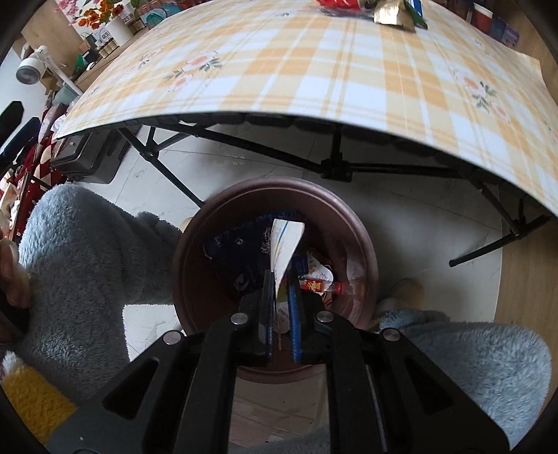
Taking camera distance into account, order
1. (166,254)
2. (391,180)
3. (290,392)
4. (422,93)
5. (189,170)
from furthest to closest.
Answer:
(189,170) → (391,180) → (290,392) → (166,254) → (422,93)

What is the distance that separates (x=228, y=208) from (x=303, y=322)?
0.24 metres

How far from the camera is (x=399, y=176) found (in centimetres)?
59.6

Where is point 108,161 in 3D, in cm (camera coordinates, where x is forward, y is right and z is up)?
(78.0, -84.7, 30.8)

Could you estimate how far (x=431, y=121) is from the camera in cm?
9.5

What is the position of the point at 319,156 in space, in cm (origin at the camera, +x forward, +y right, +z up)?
(64.9, 12.8, 21.3)

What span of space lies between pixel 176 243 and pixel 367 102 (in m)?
0.38

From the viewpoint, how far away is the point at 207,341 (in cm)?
6.2

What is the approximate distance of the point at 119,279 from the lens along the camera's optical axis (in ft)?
0.71

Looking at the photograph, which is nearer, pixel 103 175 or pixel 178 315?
pixel 178 315

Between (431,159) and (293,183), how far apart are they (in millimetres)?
192

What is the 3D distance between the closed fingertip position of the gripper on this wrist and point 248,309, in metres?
0.04

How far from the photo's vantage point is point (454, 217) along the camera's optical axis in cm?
51.5

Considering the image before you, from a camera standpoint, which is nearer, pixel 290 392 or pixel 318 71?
pixel 318 71

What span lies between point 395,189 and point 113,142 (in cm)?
123.6

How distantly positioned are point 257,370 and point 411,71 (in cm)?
33.4

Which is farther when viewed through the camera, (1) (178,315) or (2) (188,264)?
(2) (188,264)

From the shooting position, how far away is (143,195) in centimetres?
75.0

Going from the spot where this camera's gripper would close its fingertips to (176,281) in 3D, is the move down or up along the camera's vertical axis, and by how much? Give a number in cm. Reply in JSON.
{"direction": "down", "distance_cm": 3.9}

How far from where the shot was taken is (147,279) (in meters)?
0.28

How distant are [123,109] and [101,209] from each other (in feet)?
0.44

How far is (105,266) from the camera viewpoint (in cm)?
19.6

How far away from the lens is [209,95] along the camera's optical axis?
0.13 meters

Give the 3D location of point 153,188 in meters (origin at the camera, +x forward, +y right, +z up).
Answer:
(0.745, -0.501, 0.142)

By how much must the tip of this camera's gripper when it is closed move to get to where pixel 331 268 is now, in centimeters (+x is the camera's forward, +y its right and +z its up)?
(28.0, 10.2, -5.0)

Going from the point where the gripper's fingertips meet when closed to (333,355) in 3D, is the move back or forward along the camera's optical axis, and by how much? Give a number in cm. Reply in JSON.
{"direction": "back", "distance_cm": 7.2}

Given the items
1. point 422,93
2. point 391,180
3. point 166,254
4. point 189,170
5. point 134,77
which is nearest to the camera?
point 422,93
